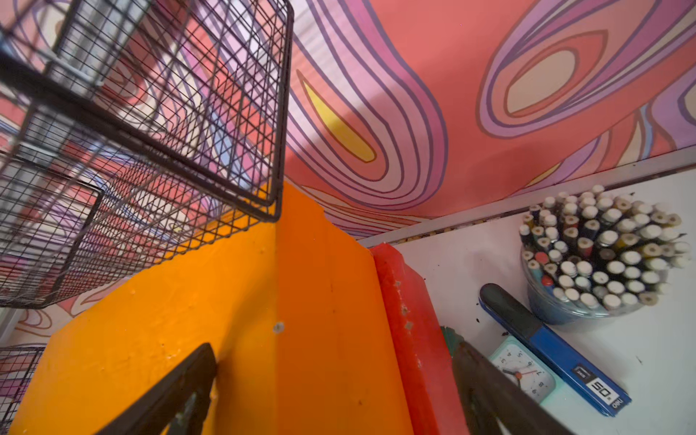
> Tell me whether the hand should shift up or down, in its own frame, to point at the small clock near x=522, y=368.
down
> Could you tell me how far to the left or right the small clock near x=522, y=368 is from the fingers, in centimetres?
right: 21.4 centimetres
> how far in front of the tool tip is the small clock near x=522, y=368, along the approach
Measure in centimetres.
~12.0 centimetres
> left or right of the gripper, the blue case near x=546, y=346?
right
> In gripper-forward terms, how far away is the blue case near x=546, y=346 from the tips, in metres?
~0.117 metres
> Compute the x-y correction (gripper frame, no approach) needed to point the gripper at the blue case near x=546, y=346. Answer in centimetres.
right: 22.5 centimetres; down: 14.5 centimetres
